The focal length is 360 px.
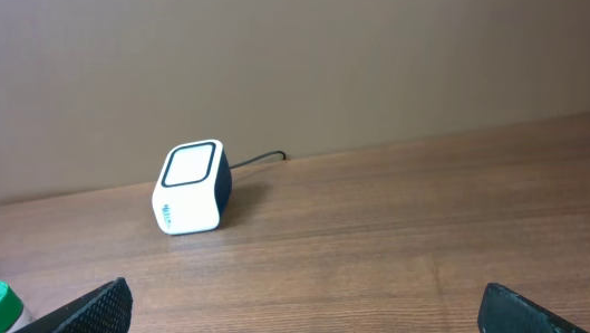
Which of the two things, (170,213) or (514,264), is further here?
(170,213)

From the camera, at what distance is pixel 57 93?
640 millimetres

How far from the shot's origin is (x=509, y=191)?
41.8 centimetres

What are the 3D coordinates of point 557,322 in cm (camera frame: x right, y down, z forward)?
(5.1, 3.0, 6.9)

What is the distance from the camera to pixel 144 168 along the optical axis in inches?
27.22

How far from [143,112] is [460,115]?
535 mm

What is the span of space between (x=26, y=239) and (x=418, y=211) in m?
0.610

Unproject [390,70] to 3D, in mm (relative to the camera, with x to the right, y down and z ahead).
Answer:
(149, -148, 557)

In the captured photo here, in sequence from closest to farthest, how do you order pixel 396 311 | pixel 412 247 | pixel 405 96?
1. pixel 396 311
2. pixel 412 247
3. pixel 405 96

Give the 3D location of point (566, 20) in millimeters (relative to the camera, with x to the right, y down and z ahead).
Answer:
(384, -206, 496)

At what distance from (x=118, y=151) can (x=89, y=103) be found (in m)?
0.097

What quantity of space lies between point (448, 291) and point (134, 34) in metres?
0.567

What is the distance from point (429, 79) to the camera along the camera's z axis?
21.89 inches

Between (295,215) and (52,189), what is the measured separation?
555 millimetres

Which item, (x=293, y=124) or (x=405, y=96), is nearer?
(x=405, y=96)

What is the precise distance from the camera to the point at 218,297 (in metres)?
0.372

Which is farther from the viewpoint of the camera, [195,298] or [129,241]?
[129,241]

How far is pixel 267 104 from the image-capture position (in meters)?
0.605

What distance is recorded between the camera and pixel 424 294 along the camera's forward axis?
12.38 inches

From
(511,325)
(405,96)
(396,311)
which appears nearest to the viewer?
(511,325)

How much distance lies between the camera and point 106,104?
0.639 m

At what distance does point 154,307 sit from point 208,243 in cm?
10.5

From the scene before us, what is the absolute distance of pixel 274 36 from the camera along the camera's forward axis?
1.813 feet
